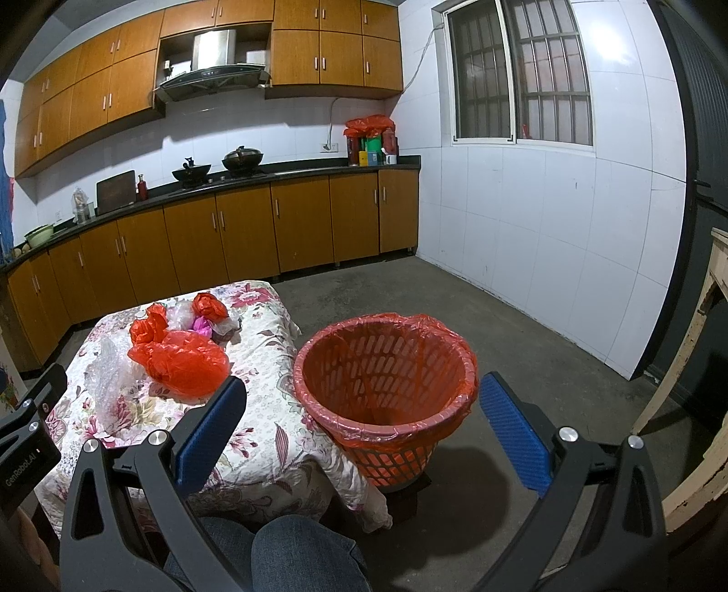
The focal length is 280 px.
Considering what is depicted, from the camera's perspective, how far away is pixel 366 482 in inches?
12.76

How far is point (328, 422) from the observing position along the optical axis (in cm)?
31.6

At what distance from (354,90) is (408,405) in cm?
235.6

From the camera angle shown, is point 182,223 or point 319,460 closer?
point 319,460

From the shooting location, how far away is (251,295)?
65.3 cm

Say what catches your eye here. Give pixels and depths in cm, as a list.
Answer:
- red basket (387, 392): 56.9 cm

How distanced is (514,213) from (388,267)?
1.061 meters

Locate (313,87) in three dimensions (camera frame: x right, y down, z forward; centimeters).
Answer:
(-39.3, -162.3, 172.3)

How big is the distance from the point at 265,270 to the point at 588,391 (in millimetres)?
2030

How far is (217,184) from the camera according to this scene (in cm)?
153.7

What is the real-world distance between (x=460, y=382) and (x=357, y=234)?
5.935 feet

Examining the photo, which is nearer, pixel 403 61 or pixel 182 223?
pixel 182 223

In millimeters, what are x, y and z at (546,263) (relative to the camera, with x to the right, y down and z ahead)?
(975, -171, 1261)

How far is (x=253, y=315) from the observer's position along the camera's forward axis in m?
0.561

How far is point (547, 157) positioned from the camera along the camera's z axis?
107.9 centimetres

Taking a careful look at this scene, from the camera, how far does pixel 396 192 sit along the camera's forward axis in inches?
81.59

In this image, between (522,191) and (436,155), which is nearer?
(522,191)

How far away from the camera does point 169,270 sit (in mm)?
1577
